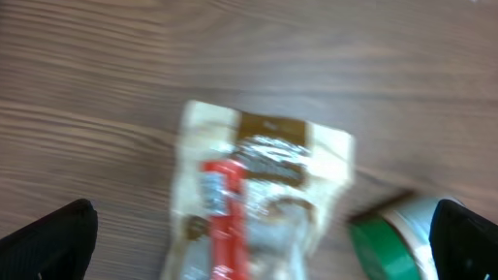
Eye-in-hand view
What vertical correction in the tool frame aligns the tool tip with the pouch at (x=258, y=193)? Down 10.7 centimetres
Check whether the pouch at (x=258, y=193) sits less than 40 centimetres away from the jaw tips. Yes
